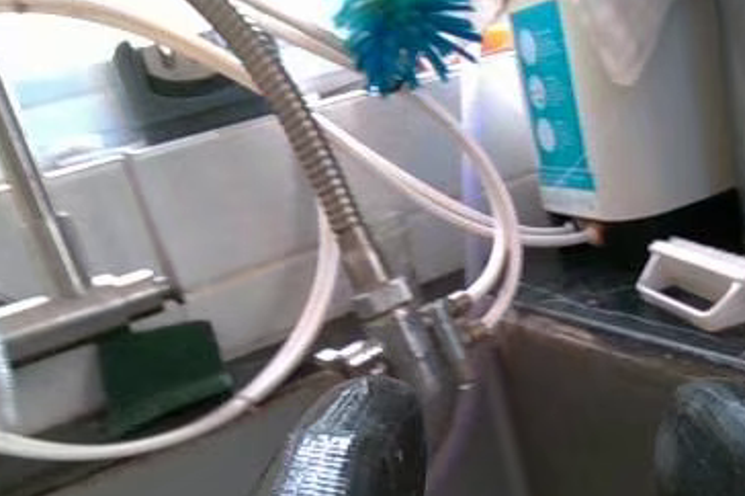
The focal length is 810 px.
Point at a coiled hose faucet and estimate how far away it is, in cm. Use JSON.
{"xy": [414, 349], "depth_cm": 33.4}
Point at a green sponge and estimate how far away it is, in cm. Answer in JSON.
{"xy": [160, 369], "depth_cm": 42.6}
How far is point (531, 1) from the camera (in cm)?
43.2
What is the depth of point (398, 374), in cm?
33.7
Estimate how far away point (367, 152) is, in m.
0.407
